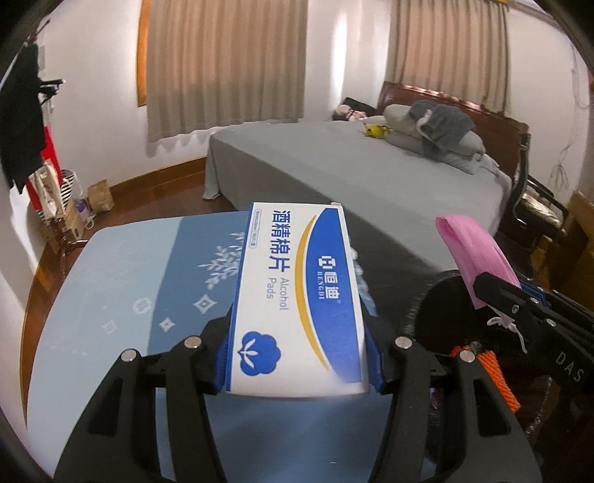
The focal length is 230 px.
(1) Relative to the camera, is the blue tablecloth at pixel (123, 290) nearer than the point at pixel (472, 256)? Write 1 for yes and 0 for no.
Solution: 0
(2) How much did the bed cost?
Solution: I can't tell the bed's price from a photo.
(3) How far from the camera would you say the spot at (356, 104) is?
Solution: 8.1 feet
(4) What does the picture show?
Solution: A black gripper holds a box of alcohol pads over a blue-covered surface in a bedroom, with a bed and curtained windows behind.
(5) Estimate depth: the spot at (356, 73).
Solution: 7.8 feet
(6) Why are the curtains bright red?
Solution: The curtains aren't bright red; they're a beige-grey colour.
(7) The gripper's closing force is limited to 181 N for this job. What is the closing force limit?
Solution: The closing force limit is 181 N.
